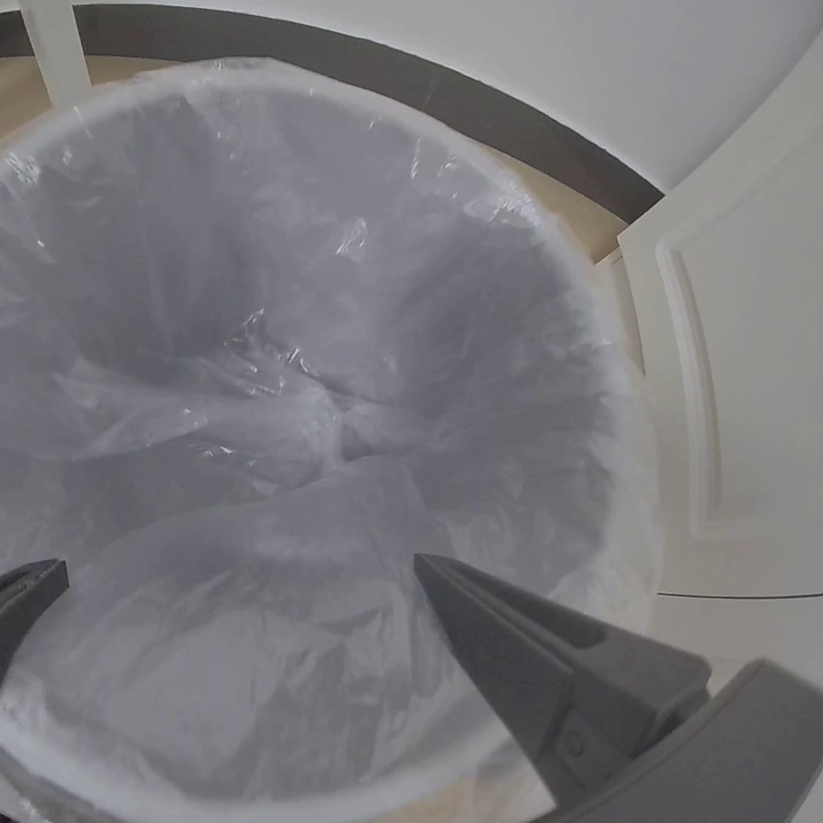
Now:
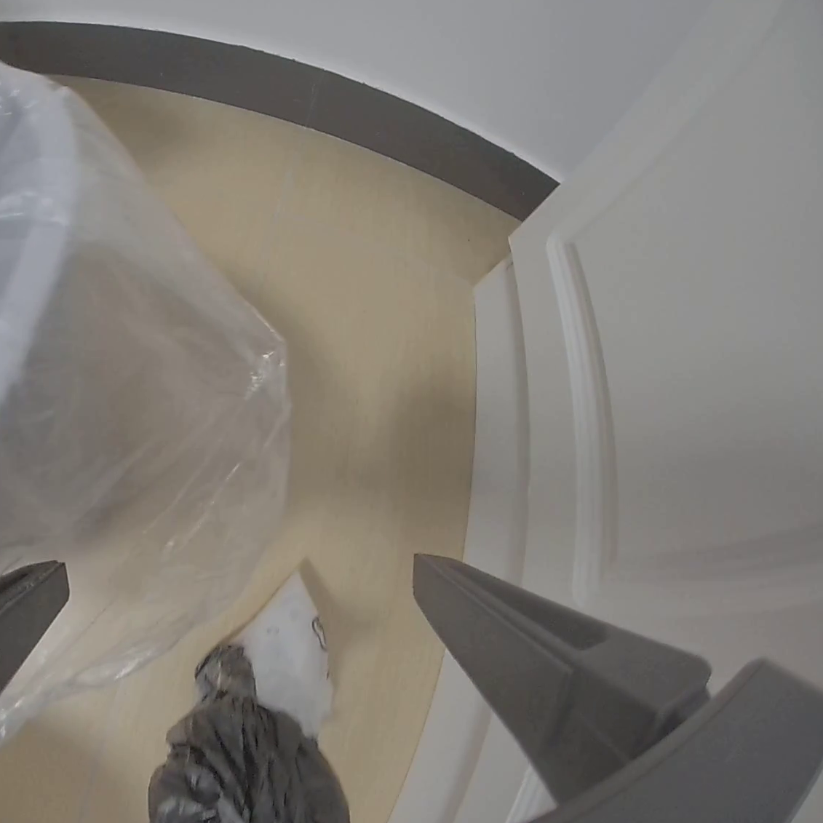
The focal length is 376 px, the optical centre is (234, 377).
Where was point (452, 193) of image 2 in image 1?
[549, 183]
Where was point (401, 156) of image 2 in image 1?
[505, 149]
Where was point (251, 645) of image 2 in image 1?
hidden
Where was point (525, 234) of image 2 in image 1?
[633, 236]
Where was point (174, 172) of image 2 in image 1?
hidden
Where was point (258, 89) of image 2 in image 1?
[376, 81]
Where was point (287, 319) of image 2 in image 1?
hidden
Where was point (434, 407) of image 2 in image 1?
hidden
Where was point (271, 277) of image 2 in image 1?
hidden
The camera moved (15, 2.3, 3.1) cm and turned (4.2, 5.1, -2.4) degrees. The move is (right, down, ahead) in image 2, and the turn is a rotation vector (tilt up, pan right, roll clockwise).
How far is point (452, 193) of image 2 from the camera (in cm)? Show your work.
Same point in image 1: (549, 183)
Lens distortion: too large to triangulate
Estimated depth ≈ 49.0 cm
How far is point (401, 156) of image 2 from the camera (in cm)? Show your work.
Same point in image 1: (505, 149)
Lens distortion: too large to triangulate
Estimated depth ≈ 48.7 cm
